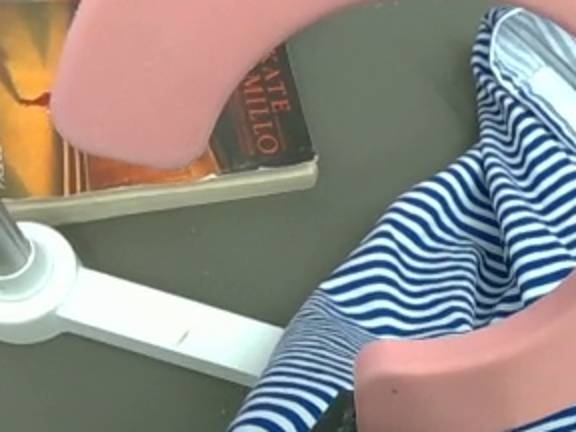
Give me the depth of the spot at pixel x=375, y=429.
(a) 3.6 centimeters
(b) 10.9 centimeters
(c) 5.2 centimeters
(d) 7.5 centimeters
b
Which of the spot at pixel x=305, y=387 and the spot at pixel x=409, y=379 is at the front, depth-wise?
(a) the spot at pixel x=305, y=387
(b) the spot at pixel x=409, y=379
b
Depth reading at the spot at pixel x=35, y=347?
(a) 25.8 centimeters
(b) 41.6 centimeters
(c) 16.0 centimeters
b
